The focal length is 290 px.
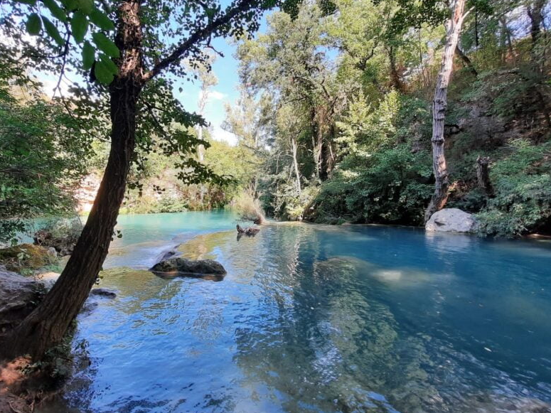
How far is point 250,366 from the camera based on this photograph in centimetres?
362

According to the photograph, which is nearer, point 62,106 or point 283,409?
point 283,409

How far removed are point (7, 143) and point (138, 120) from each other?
313 centimetres

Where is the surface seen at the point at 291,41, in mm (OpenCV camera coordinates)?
(1012, -11287, 19981)

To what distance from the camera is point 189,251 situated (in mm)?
10462

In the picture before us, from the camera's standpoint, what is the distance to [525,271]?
7121mm

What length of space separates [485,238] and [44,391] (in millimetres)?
13118

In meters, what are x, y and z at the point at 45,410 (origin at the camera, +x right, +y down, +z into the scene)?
(-2.10, 1.86, 2.54)

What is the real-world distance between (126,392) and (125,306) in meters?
2.68

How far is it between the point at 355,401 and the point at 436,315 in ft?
9.10

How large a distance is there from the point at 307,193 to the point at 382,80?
10938 millimetres

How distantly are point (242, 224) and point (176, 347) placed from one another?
538 inches

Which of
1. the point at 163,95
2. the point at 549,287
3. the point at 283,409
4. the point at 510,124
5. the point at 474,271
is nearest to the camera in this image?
the point at 283,409

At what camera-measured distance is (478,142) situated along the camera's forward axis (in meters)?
15.4

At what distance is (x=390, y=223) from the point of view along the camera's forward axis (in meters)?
17.2

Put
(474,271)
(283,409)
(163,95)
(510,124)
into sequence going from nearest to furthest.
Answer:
1. (283,409)
2. (163,95)
3. (474,271)
4. (510,124)

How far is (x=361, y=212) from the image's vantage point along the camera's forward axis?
720 inches

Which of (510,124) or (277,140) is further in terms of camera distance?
(277,140)

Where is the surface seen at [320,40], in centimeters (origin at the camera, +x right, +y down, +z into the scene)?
(307, -1160, 2057)

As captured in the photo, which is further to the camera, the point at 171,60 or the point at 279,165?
the point at 279,165

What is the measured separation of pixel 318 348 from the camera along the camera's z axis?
13.3 ft

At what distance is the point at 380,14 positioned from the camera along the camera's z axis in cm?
1996

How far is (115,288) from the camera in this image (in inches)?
253
